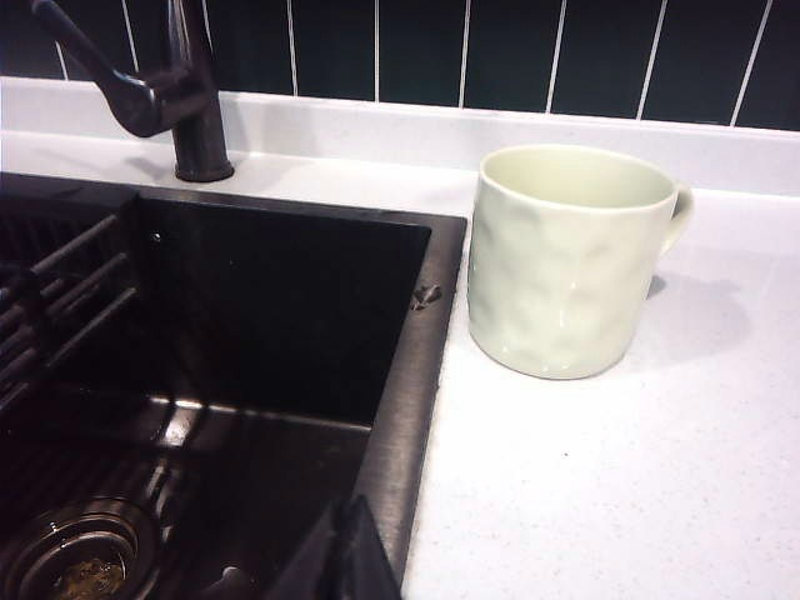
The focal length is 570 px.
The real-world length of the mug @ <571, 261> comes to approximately 4.8 in.
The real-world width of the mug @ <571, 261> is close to 3.3 in.
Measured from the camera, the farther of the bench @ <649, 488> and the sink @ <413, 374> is the sink.
